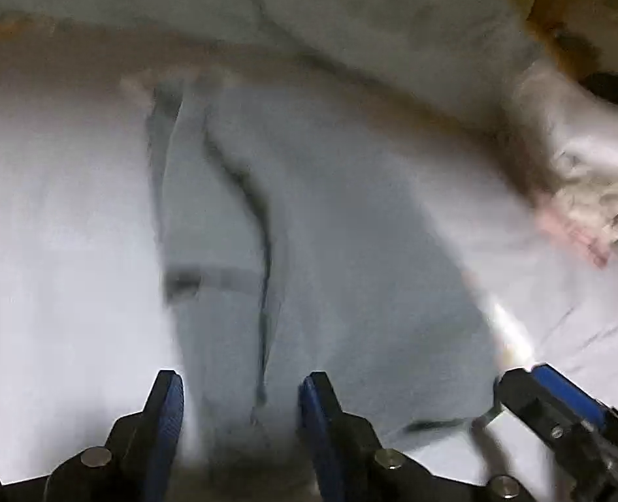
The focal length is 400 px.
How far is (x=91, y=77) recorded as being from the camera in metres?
0.298

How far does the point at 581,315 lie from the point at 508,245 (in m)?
0.099

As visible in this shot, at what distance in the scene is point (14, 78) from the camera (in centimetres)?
25.5

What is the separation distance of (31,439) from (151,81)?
322 mm

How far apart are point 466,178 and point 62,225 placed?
37.4cm

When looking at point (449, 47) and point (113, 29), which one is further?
point (449, 47)

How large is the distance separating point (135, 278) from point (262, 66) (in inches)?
13.47

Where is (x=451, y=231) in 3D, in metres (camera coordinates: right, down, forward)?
(0.116, -0.017, 0.312)

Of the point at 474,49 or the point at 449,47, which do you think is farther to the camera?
the point at 474,49

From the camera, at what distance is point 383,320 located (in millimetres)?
197

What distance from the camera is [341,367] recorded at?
17.0 cm

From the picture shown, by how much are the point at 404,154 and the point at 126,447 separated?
0.361 m

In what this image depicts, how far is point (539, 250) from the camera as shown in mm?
360

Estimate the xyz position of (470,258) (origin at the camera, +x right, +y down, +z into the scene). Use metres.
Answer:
(0.126, 0.004, 0.295)

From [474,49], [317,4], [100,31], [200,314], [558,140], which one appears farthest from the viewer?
[474,49]

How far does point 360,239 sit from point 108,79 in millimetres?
264

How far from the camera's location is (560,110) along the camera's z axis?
36.8 centimetres

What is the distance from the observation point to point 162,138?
24.9 centimetres

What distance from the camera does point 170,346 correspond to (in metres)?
0.156

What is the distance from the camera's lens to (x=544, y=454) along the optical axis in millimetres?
188

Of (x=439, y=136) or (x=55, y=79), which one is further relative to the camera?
(x=439, y=136)

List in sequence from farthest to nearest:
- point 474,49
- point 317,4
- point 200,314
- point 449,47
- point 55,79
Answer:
point 474,49 > point 449,47 > point 317,4 > point 55,79 > point 200,314

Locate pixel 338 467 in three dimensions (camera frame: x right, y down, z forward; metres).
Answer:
(0.008, 0.046, 0.078)
